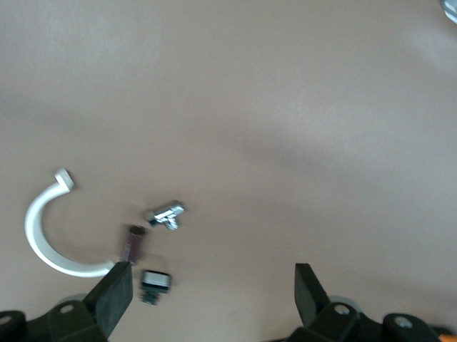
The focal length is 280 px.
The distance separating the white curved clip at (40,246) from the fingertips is 15.6 inches.
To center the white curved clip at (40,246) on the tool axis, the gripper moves 11.4 inches to the left and 2.9 inches down.
